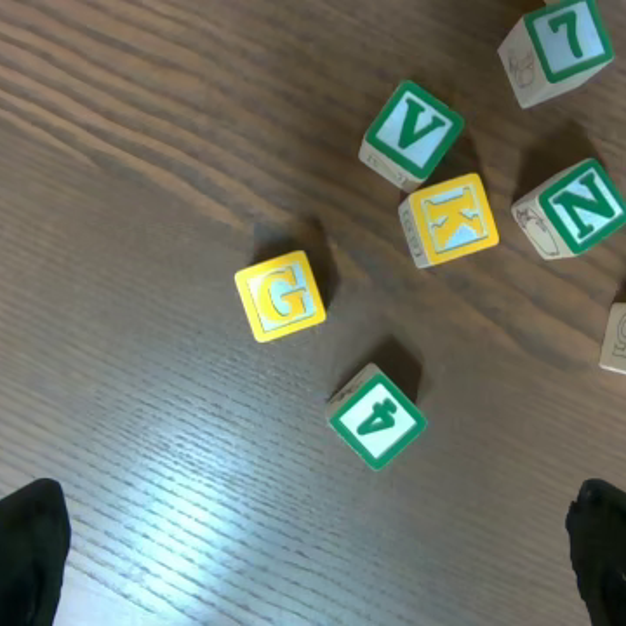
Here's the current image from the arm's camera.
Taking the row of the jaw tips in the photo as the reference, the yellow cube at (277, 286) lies above it.
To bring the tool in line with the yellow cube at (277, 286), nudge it left.
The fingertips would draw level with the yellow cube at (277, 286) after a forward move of 0.137 metres.
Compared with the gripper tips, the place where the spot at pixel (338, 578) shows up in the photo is lower.
